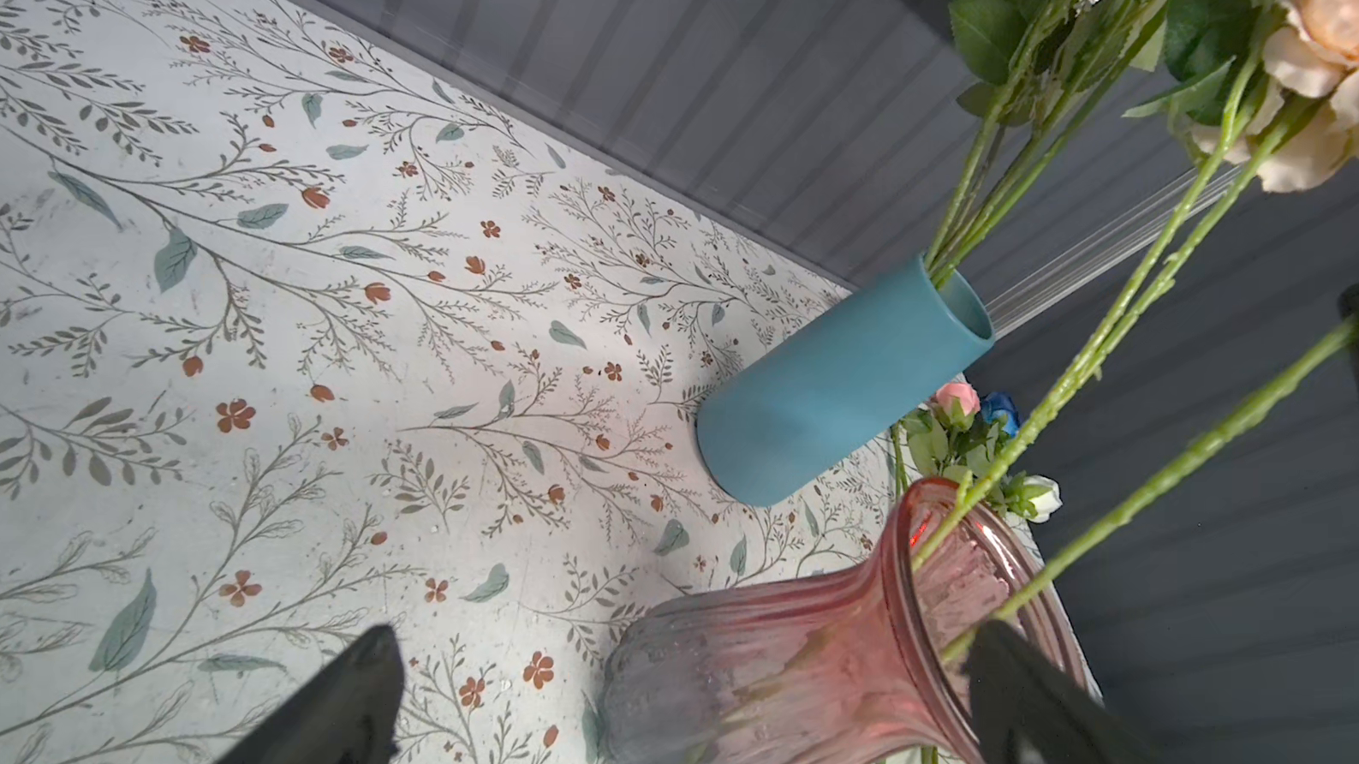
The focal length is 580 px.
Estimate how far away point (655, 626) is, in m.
0.309
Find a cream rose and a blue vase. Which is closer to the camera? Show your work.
Cream rose: pixel (1355, 20), depth ≈ 18.3 cm
Blue vase: pixel (789, 416), depth ≈ 40.1 cm
Compare the depths: 18.3 < 40.1
Closer to the camera: cream rose
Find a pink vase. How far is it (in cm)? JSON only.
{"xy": [772, 683], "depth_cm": 24.3}
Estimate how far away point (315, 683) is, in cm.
7.8
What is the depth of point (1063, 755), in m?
0.072
